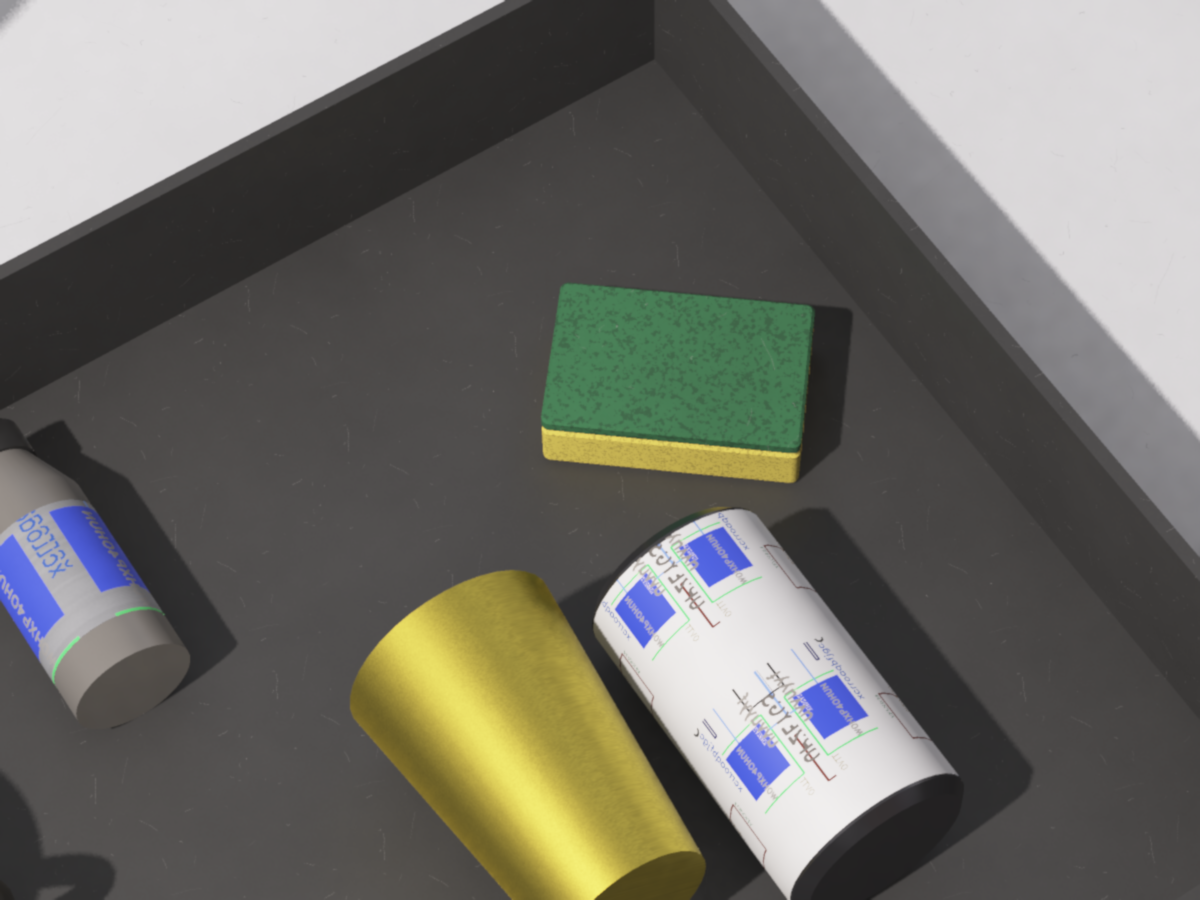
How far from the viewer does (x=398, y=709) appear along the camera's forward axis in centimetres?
103.7

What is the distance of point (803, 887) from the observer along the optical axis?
40.33 inches

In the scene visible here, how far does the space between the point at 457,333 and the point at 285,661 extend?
14.0cm

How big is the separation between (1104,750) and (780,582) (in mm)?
127

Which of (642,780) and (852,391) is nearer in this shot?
(642,780)

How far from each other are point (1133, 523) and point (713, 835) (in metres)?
0.17

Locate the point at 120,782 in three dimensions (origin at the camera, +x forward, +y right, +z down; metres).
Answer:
(1.091, -0.157, 0.109)

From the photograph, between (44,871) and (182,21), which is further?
(182,21)

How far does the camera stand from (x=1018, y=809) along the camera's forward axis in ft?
3.55

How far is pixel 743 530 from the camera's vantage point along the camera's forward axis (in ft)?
3.50

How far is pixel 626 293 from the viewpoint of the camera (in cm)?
115.2

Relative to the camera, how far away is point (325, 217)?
1.19 meters

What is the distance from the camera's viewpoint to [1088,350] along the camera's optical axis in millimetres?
1173

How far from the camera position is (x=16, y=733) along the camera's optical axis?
1.10m

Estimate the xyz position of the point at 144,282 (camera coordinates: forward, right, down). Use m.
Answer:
(1.155, -0.158, -0.058)

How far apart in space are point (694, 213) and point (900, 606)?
17.4 centimetres

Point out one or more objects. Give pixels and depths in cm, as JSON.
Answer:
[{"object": "sponge", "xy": [678, 382], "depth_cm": 113.4}]

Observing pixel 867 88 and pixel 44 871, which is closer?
pixel 44 871
